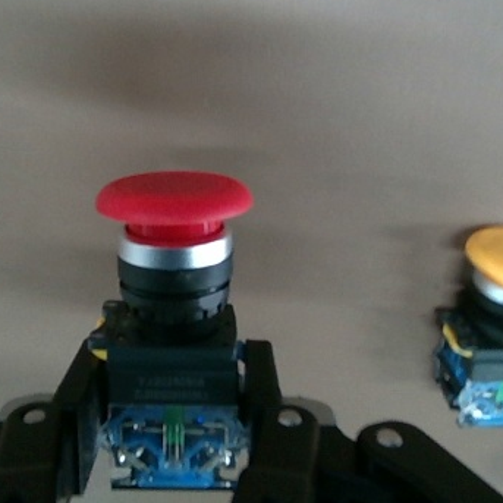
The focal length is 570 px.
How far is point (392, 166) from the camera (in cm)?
22.4
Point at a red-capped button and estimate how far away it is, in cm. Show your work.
Location: (170, 208)
Endpoints: (97, 208), (248, 208)
Span in pixels = 248 − 97 = 151 px
Physical span ≈ 3.7 cm
Depth = focal length × physical span / span in pixels = 570 × 3.7 / 151 = 14.0 cm
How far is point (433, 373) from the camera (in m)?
0.26
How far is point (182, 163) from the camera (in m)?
0.22
